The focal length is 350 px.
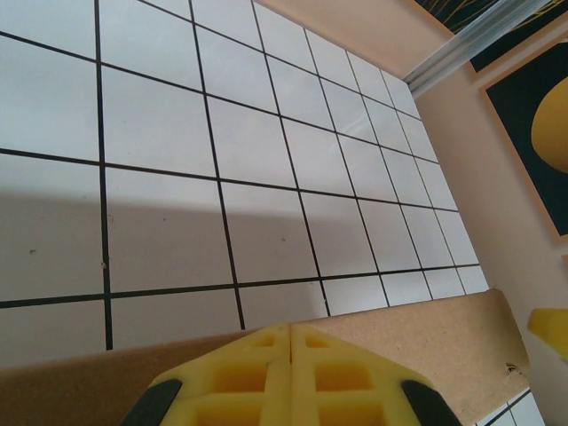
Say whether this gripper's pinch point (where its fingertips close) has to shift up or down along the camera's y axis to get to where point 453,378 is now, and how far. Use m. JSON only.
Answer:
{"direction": "down", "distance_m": 0.039}

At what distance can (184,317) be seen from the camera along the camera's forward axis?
10.12 inches

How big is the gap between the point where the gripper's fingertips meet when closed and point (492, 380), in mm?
139

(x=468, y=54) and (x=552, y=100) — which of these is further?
(x=468, y=54)

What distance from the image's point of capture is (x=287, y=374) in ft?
0.218

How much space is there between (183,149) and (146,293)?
0.438ft

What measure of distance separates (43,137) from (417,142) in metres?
0.584

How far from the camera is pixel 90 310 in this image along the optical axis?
8.73 inches

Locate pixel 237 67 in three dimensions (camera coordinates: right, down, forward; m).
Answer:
(-0.053, -0.174, 0.411)

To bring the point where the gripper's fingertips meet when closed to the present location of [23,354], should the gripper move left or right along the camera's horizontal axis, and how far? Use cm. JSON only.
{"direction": "left", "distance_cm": 14.6}

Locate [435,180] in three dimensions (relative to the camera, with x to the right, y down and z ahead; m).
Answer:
(0.275, -0.062, 0.630)

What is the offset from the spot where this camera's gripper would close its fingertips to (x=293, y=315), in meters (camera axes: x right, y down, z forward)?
(0.009, 0.057, 0.224)

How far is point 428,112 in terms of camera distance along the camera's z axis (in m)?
0.772

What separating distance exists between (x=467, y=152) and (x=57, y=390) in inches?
30.38

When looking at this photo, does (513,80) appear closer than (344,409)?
No

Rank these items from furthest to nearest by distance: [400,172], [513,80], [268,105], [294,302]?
1. [513,80]
2. [400,172]
3. [268,105]
4. [294,302]

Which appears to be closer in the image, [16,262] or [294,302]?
[16,262]

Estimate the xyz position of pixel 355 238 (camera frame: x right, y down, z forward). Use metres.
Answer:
(0.087, 0.028, 0.418)

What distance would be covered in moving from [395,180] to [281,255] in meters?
0.278

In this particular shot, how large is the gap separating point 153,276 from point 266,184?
153 millimetres

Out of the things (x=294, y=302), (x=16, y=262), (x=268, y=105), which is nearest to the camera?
(x=16, y=262)

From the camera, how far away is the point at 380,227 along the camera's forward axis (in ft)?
1.511

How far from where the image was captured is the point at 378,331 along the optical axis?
13.7 cm

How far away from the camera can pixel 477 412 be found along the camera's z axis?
0.157 metres

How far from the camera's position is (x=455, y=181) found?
0.711 m

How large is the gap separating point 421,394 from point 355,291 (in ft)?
1.083

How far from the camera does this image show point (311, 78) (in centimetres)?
50.4
